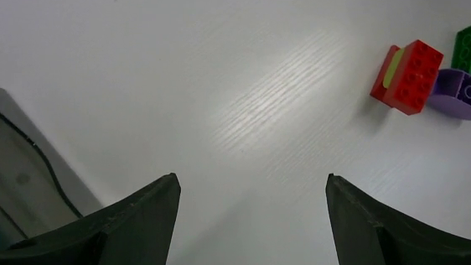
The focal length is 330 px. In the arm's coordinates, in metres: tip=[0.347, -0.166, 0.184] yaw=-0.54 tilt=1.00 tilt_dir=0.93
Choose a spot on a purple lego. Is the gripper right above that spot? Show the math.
Purple lego: pixel (459, 93)
Where the gripper would land: (232, 182)
Offset right in the image ≈ 0.231 m
Offset up in the image ≈ 0.089 m
Image right, in the arm's axes = (cos(yaw), sin(yaw)) = (cos(-0.54), sin(-0.54)) = (0.858, -0.514)
Image up, in the arm's axes = (-sin(yaw), cos(yaw)) = (0.514, 0.858)
Move = offset right × image right + offset up × image up = 0.231 × (0.858, -0.514) + 0.089 × (0.514, 0.858) = (0.244, -0.042) m
Target = tip + move = (0.347, -0.166) + (0.244, -0.042) = (0.591, -0.208) m
Length of the move = √(0.244² + (-0.042)²) = 0.248 m
Lined up (within 0.02 m)? 0.248 ≥ 0.02, so no
